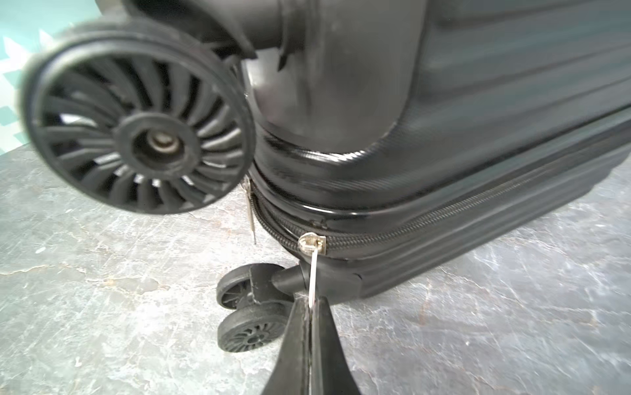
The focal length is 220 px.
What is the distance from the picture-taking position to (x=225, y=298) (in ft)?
0.56

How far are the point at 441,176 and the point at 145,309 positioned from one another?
26.8 centimetres

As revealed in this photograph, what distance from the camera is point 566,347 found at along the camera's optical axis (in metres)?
0.17

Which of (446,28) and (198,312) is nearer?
(446,28)

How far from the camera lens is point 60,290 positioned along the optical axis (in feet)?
0.76

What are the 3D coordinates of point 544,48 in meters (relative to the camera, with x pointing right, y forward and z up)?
(0.080, 0.075, 0.045)

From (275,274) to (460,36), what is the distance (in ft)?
0.48

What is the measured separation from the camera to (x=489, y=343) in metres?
0.17

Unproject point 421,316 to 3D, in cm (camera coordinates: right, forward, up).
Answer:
(9.5, 18.9, -9.9)

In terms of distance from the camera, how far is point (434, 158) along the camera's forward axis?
90 mm

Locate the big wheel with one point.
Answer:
(136, 119)

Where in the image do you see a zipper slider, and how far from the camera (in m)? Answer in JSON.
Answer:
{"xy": [311, 244], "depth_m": 0.106}

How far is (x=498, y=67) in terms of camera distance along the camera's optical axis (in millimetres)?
74

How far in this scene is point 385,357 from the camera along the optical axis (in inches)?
6.77

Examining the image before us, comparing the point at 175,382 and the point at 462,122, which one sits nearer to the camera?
the point at 462,122

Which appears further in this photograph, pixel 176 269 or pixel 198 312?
pixel 176 269

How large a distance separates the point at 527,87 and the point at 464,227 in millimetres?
90

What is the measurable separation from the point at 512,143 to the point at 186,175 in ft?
0.46

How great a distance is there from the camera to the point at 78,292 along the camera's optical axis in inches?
8.97

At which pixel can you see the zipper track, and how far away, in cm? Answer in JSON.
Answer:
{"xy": [439, 216], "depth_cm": 11.9}
